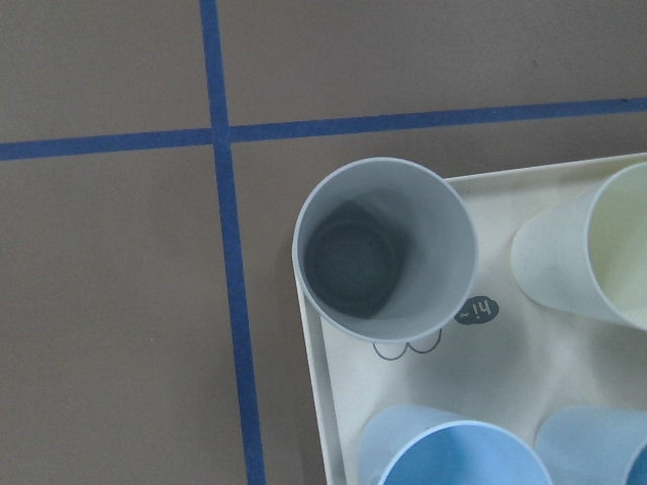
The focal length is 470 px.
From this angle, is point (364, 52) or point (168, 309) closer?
point (168, 309)

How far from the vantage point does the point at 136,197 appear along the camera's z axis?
0.263m

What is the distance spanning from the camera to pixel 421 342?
27.2 centimetres

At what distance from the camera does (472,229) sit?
194mm

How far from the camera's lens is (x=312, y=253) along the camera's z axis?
0.267 m

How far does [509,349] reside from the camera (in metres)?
0.278

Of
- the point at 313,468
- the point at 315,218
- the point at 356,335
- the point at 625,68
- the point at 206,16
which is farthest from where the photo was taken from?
the point at 625,68

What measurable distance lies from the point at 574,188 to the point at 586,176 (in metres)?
0.010

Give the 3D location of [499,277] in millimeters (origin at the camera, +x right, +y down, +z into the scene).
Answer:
(106, 19, 282)

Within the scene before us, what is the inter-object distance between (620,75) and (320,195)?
0.244 meters

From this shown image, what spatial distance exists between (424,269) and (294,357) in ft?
0.287

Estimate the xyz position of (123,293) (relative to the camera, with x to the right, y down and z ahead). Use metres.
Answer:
(-0.109, 0.026, 0.257)

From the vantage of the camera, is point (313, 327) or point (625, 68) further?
point (625, 68)

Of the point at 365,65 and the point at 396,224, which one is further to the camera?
the point at 365,65

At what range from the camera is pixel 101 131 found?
0.265m

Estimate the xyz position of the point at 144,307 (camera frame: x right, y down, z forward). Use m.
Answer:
(-0.098, 0.034, 0.257)

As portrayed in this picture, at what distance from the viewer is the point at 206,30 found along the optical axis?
280 mm

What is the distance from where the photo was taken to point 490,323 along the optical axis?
0.278 m

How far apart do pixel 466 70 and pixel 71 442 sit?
313 mm

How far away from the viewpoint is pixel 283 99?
0.922 ft

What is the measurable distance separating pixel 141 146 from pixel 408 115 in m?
0.160

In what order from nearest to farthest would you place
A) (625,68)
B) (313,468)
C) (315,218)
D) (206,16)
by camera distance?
(315,218) < (313,468) < (206,16) < (625,68)

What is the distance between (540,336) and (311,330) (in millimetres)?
138
